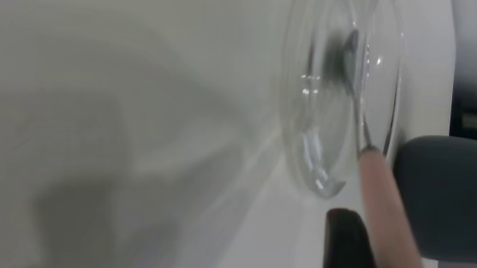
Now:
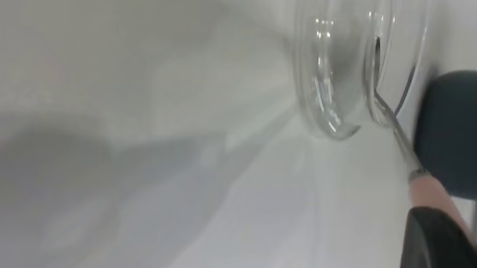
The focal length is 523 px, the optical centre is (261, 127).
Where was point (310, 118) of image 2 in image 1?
[301, 174]
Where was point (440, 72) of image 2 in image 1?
[406, 139]
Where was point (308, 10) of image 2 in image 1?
[298, 67]
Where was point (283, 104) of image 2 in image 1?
[277, 157]
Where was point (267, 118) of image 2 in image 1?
[265, 171]
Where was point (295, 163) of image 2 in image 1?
[289, 220]
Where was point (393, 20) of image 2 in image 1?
[366, 82]
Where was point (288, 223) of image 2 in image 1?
out of view
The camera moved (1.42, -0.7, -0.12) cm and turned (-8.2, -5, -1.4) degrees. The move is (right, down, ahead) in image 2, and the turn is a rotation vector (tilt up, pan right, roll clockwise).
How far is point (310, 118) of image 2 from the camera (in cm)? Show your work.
Match in image 1: (301, 174)
Lens distortion: small
Without the rotation = (301, 174) rotated by (8.2, 5, 1.4) degrees = (347, 101)
Parallax in x = 347 - 310 = 37 px
Pixels from centre = 347 - 261 = 86 px
Depth = (focal length · move right - pixels from centre · move ahead) / parallax = (523 · 1.42 - 86 · (-0.12)) / 37 = (742.66 - (-10.32)) / 37 = 752.98 / 37 = 20.4 cm
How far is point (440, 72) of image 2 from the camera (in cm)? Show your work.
Match in image 1: (406, 139)
Lens distortion: small
Without the rotation = (406, 139) rotated by (8.2, 5, 1.4) degrees = (458, 67)
Parallax in x = 458 - 440 = 18 px
Pixels from centre = 458 - 261 = 197 px
Depth = (focal length · move right - pixels from centre · move ahead) / parallax = (523 · 1.42 - 197 · (-0.12)) / 18 = (742.66 - (-23.64)) / 18 = 766.3 / 18 = 42.6 cm
